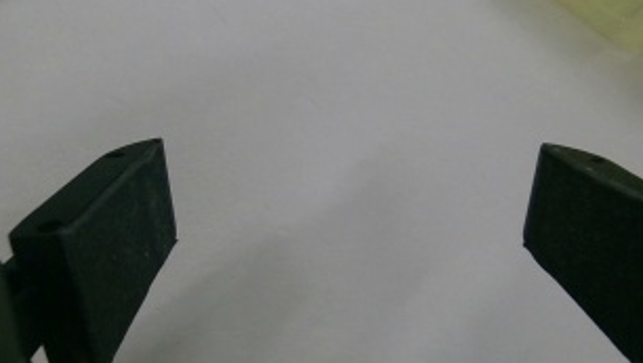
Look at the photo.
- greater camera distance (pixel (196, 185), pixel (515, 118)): pixel (515, 118)
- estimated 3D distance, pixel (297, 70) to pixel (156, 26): 6 centimeters
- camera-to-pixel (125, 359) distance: 12 centimeters
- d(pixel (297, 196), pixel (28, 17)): 12 centimeters
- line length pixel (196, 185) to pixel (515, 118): 14 centimeters
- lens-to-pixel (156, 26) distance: 18 centimeters
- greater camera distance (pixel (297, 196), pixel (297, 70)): pixel (297, 70)
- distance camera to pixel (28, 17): 17 centimeters
